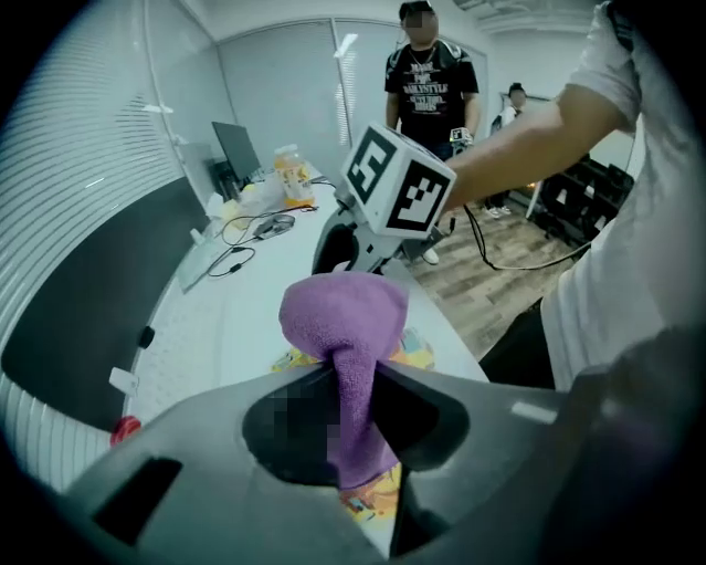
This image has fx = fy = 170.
- Please tell me the depth of the spot at x=421, y=310 as seen from the camera.
A: 21.1 cm B: 12.2 cm
- A
- Tell me which of the spot at x=367, y=158 and the cloth seen at x=344, y=333 is more distant from the lens.
A: the spot at x=367, y=158 B: the cloth seen at x=344, y=333
- A
- What's the z-distance of the spot at x=313, y=157 from the camera?
A: 261.7 cm B: 162.0 cm
- B
- Which is further off, the spot at x=218, y=344 or the spot at x=326, y=161?
A: the spot at x=326, y=161 B: the spot at x=218, y=344
- A
- What's the z-distance of the spot at x=285, y=269 from the camera?
A: 142.8 cm B: 14.3 cm C: 66.3 cm D: 30.8 cm
- D
- Depth of the spot at x=482, y=321 from the viewer?
A: 54.0 cm B: 92.2 cm C: 31.6 cm
- B
